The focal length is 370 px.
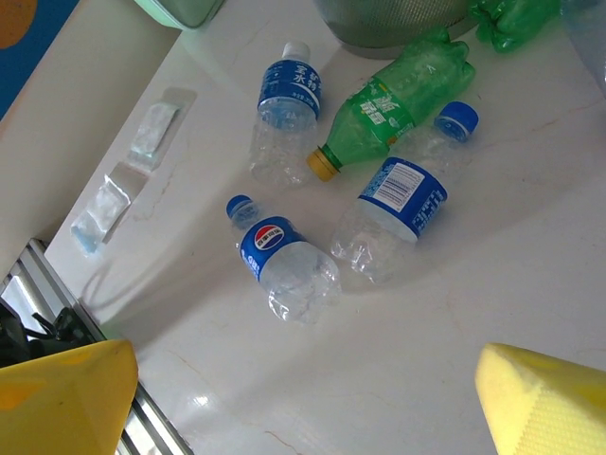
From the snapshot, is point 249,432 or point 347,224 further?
point 249,432

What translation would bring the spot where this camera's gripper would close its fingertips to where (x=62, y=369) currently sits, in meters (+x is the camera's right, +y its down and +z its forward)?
(-0.050, -0.005, -0.019)

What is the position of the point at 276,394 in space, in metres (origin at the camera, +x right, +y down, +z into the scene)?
(-0.021, 0.145, 0.322)

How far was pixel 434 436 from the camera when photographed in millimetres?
254

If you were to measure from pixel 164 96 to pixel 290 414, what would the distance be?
50.6 centimetres

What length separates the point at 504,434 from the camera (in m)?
0.083

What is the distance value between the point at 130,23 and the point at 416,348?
26.53 inches

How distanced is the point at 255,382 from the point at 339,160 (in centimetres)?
21.4

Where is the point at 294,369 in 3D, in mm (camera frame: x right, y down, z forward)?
(-6, 123, 322)

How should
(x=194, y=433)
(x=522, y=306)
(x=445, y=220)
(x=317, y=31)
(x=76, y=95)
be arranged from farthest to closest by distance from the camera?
(x=76, y=95) → (x=317, y=31) → (x=194, y=433) → (x=445, y=220) → (x=522, y=306)

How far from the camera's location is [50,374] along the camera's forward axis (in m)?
0.073

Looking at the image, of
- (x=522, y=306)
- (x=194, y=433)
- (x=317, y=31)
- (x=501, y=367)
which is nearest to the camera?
(x=501, y=367)

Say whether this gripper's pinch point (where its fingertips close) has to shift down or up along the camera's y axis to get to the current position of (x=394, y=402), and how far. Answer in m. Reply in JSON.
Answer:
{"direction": "down", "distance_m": 0.096}

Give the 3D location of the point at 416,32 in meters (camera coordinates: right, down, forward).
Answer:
(0.109, -0.184, 0.350)

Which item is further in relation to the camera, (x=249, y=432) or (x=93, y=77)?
(x=93, y=77)

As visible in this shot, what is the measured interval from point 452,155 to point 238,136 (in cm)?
27.3

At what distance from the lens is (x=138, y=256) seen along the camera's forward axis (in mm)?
482

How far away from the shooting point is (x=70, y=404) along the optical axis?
0.230 feet

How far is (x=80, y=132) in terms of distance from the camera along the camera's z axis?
0.637m

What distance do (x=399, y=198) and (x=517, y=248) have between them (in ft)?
0.309

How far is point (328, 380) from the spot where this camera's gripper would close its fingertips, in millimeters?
230

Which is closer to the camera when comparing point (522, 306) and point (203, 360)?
point (522, 306)

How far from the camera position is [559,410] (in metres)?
0.065

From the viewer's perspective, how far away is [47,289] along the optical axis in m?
0.565

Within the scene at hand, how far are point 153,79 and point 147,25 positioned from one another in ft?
0.354

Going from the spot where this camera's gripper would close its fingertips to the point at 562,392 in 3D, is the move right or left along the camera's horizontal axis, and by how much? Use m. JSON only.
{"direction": "right", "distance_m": 0.046}

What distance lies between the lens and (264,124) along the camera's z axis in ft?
1.216
